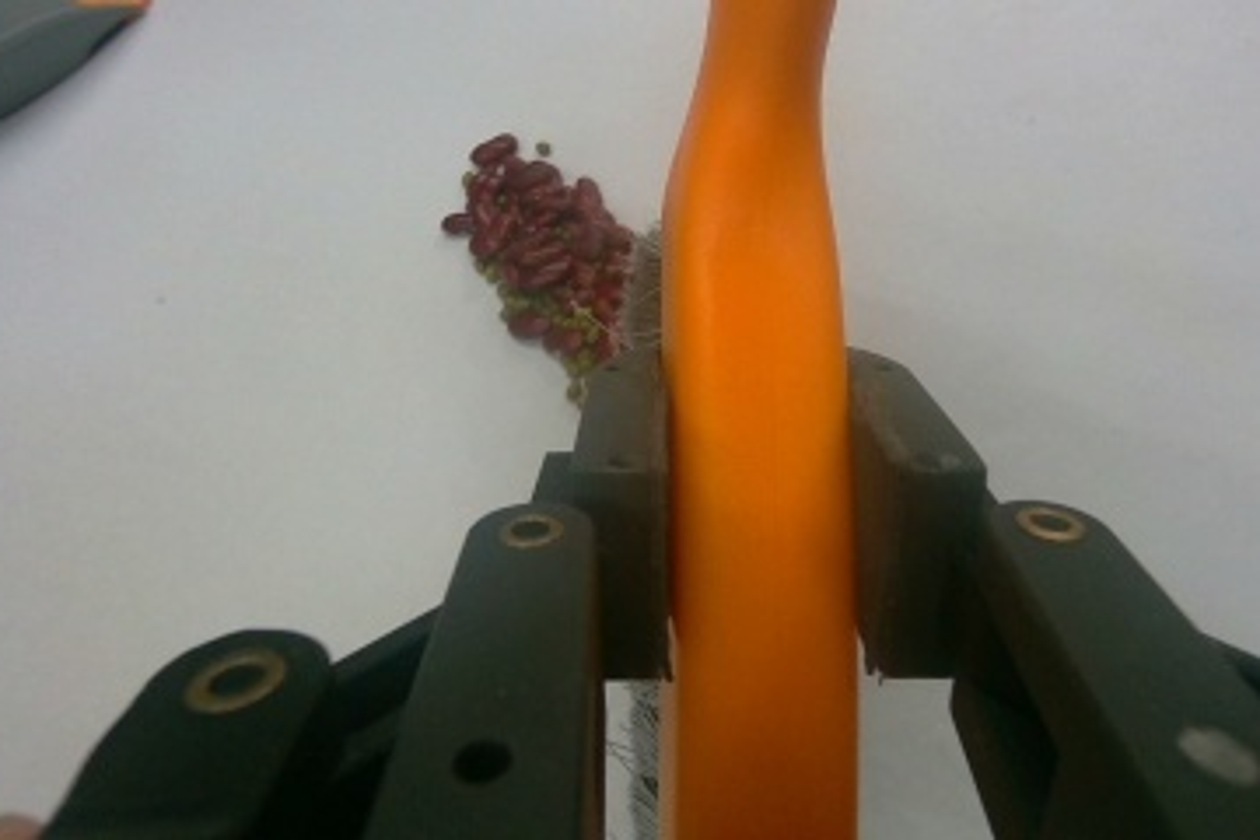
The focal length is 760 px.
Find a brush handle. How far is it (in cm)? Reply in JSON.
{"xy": [754, 351], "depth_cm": 8.7}
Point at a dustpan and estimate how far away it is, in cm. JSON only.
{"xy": [19, 47], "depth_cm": 29.7}
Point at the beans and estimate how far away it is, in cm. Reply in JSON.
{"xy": [547, 264], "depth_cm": 23.9}
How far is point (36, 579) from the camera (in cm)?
21.7
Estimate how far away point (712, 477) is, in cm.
8.6
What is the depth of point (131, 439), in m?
0.234
